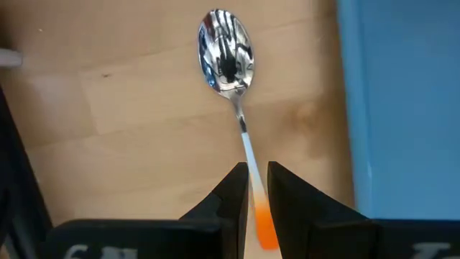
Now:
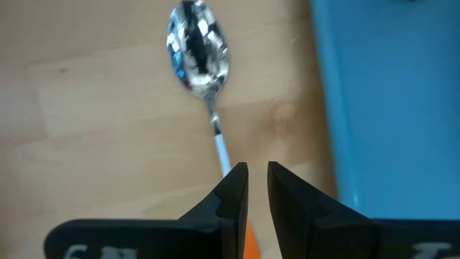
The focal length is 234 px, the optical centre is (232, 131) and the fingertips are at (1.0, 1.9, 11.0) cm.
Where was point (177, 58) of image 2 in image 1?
[208, 68]
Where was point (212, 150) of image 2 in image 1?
[238, 145]
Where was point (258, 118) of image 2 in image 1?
[281, 116]
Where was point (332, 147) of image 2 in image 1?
[351, 145]
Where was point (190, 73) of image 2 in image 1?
[219, 80]
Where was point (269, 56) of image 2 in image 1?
[292, 56]
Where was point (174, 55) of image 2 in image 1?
[205, 64]
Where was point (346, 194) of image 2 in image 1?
[361, 189]
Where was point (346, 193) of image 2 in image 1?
[361, 188]
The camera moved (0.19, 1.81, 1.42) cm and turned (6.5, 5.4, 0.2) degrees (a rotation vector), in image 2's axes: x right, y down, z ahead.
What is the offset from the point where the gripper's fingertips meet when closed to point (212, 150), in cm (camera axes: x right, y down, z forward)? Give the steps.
In image 1: (238, 145)
Lens distortion: small
Without the rotation = (238, 145) rotated by (-6.5, -5.4, -0.2) degrees = (216, 172)
Disparity in y = 172 - 150 = 22 px
Pixels from centre = 172 - 131 = 41 px
Depth = (focal length * move down - pixels from centre * move ahead) / disparity = (234 * 1.81 - 41 * 1.42) / 22 = (423.54 - 58.22) / 22 = 365.32 / 22 = 16.6 cm
Right of the camera = (x - centre x) * depth / focal length = (212 - 232) * 16.6 / 234 = -1.4 cm
Down from the camera = (y - centre y) * depth / focal length = (150 - 131) * 16.6 / 234 = 1.3 cm
From the fingertips = (right, down, depth) - fingertips = (-1.4, 1.3, 16.6) - (1.0, 1.9, 11.0) = (-2.4, -0.6, 5.6) cm
Between the fingers? no
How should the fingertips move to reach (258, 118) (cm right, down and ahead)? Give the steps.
In image 1: (281, 116)
Lens distortion: small
Without the rotation = (281, 116) rotated by (-6.5, -5.4, -0.2) degrees = (258, 142)
Disparity in y = 142 - 118 = 24 px
Pixels from centre = 142 - 131 = 11 px
Depth = (focal length * move down - pixels from centre * move ahead) / disparity = (234 * 1.81 - 11 * 1.42) / 24 = (423.54 - 15.62) / 24 = 407.92 / 24 = 17.0 cm
Right of the camera = (x - centre x) * depth / focal length = (258 - 232) * 17.0 / 234 = 1.9 cm
Down from the camera = (y - centre y) * depth / focal length = (118 - 131) * 17.0 / 234 = -0.9 cm
From the fingertips = (right, down, depth) - fingertips = (1.9, -0.9, 17.0) - (1.0, 1.9, 11.0) = (0.9, -2.8, 6.0) cm
Between the fingers? no
